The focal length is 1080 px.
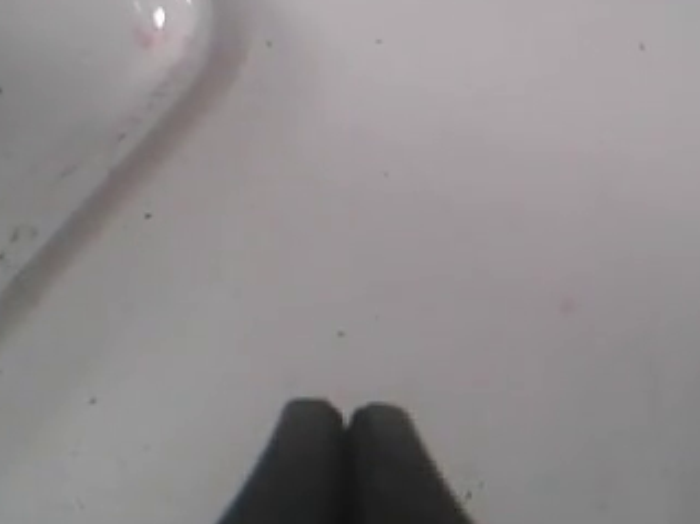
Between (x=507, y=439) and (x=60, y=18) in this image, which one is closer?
(x=507, y=439)

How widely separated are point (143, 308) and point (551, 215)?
0.10 meters

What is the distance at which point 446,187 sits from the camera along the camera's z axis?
10.72 inches

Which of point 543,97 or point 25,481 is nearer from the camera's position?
point 25,481

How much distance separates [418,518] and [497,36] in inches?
8.47

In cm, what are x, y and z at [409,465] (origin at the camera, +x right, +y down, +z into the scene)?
(0.6, 1.9, 10.3)

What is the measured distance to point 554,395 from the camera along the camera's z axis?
257 millimetres

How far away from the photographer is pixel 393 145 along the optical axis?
275 millimetres

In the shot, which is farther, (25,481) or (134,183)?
(134,183)

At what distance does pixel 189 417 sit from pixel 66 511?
3.3cm

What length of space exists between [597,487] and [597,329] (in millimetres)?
37

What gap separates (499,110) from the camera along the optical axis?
0.922 feet

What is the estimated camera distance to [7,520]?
0.24 meters

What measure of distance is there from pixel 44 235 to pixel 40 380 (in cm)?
3.4

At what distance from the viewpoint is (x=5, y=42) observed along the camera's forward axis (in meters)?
0.27

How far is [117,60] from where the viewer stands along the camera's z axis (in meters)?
0.28

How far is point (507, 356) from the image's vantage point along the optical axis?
0.849ft

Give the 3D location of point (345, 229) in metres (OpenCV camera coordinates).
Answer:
(-0.001, -0.008, 0.266)

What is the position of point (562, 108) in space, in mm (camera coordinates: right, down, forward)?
(56, -40, 283)

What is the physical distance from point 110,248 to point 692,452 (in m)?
0.14

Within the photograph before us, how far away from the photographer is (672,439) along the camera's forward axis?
25.5 centimetres
